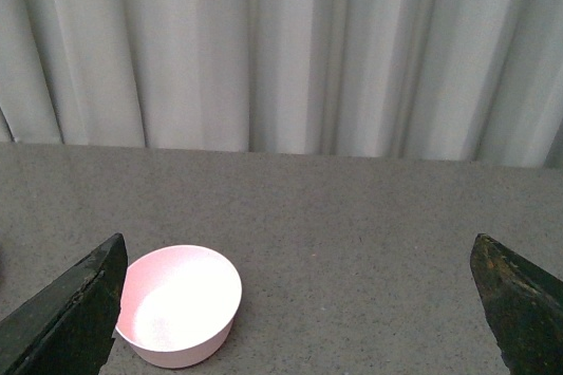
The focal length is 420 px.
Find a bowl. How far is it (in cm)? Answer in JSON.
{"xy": [182, 293], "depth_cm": 44.4}
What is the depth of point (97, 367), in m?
0.086
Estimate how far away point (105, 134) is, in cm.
69.0
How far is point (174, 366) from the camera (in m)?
0.367
